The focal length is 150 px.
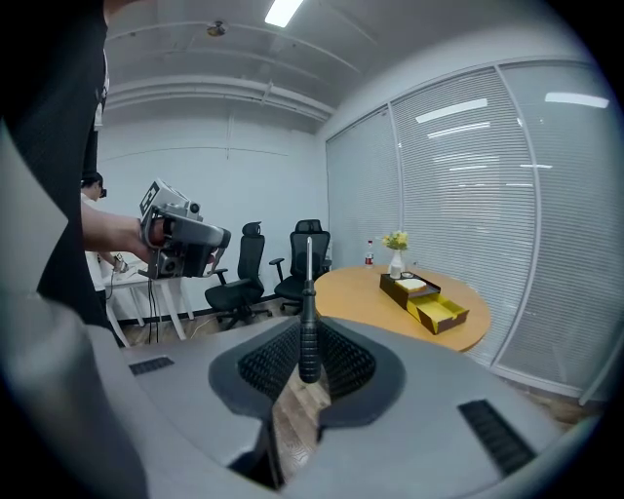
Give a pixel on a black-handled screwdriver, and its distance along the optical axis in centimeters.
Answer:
(307,330), 10.4 centimeters

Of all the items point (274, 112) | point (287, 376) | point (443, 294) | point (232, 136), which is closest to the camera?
point (287, 376)

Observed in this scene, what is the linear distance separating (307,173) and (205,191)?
1.49 m

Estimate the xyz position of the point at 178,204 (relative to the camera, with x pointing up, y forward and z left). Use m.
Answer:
(0.071, 0.193, 0.226)

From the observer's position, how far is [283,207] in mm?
2041

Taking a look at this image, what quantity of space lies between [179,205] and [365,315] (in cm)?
66.1

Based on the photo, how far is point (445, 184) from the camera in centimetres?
87.3

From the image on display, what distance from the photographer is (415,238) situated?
1149mm

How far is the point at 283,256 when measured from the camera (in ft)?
6.89

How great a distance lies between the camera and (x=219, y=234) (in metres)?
0.17

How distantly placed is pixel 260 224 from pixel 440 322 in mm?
1981

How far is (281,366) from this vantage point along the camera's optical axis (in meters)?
0.08

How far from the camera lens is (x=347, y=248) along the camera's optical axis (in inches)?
75.70

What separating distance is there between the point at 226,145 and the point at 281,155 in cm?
78.3

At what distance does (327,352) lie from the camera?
9.4cm

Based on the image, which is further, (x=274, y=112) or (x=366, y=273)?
(x=274, y=112)

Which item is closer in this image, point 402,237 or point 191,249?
point 191,249

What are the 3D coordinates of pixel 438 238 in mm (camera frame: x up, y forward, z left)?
(64, 980, -1015)
